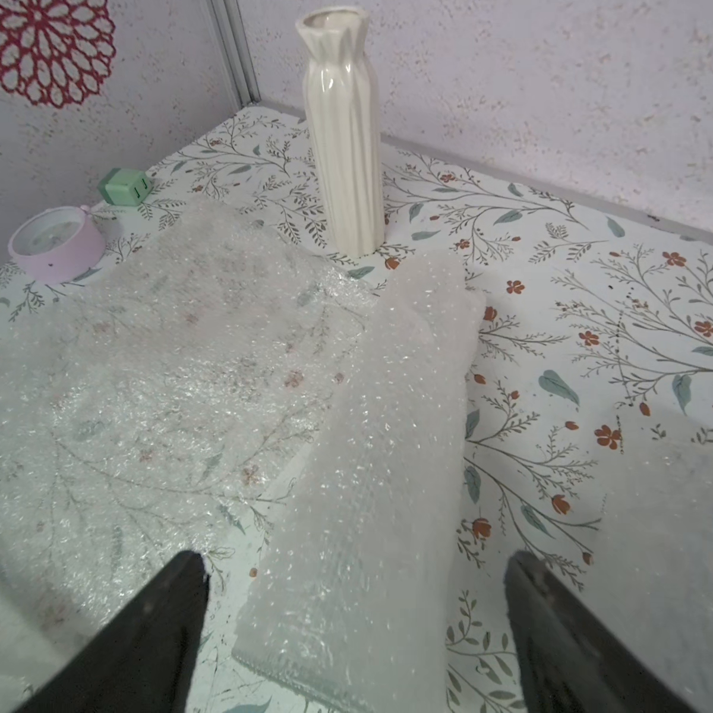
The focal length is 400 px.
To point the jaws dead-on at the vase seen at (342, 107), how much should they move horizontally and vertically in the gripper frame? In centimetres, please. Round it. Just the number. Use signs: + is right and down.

[-1, -11]

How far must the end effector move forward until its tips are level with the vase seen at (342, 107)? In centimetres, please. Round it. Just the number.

29

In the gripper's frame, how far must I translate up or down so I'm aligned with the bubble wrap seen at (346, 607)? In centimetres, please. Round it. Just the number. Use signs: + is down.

8

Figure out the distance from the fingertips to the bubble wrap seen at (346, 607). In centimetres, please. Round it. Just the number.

9

